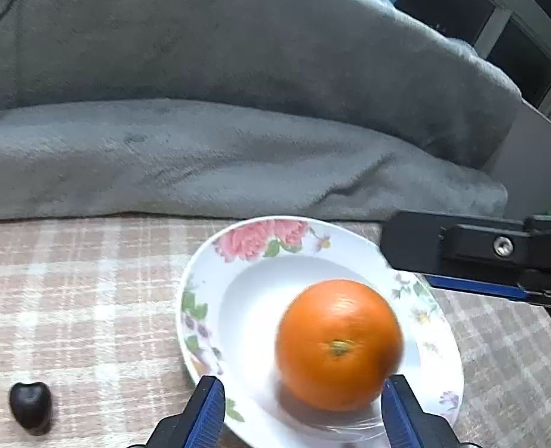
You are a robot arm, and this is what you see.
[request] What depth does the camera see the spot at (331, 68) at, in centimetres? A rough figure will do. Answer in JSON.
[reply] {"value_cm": 30}
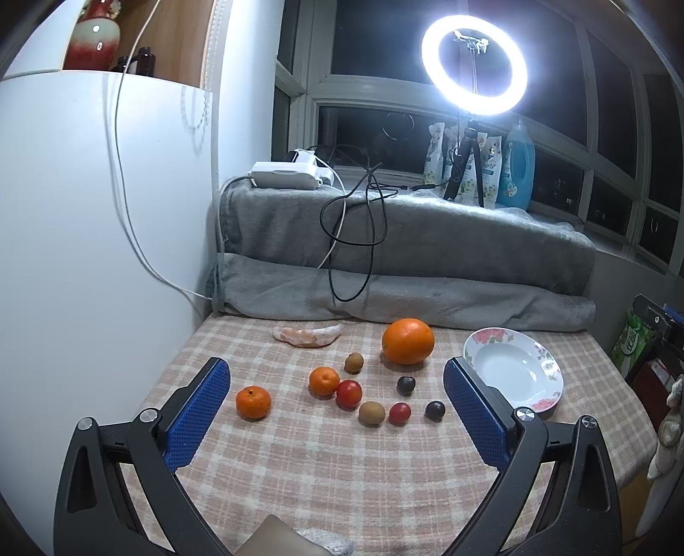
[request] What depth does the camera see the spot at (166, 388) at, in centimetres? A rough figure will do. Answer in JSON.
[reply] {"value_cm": 28}
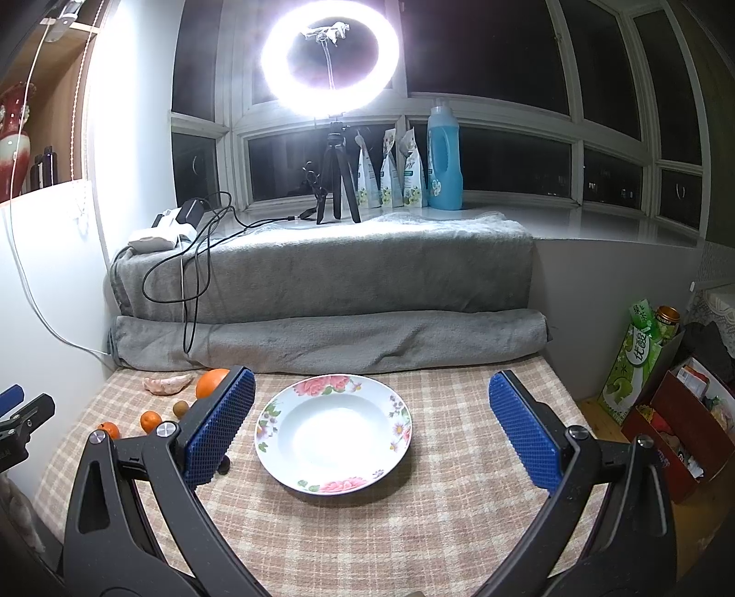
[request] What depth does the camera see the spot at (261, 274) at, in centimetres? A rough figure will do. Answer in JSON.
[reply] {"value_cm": 42}
